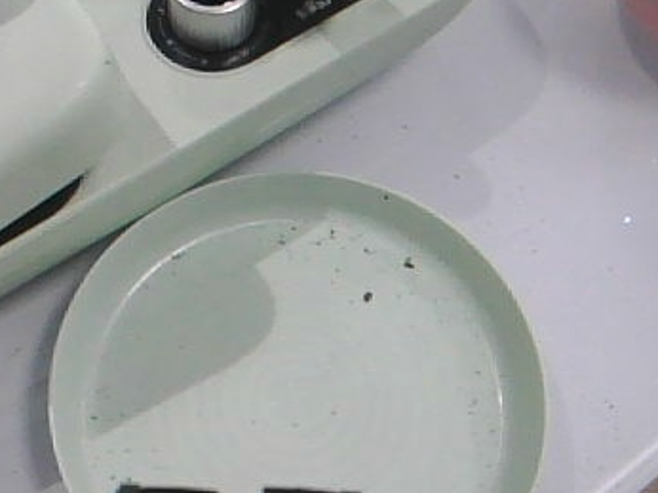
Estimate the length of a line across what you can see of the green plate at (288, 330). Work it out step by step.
Real size ≈ 18.3 cm
Edge pixels: (69, 311), (542, 433)
Size in pixels = √((542 - 69)² + (433 - 311)²) = 488 px
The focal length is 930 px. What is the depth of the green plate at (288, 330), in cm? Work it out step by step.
Distance = focal length × real size / size in pixels = 930 × 18.3 / 488 = 34.9 cm
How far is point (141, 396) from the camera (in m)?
0.359
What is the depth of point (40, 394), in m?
0.366
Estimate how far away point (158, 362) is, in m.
0.365
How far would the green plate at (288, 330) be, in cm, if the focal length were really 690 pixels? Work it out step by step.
Distance = focal length × real size / size in pixels = 690 × 18.3 / 488 = 25.9 cm
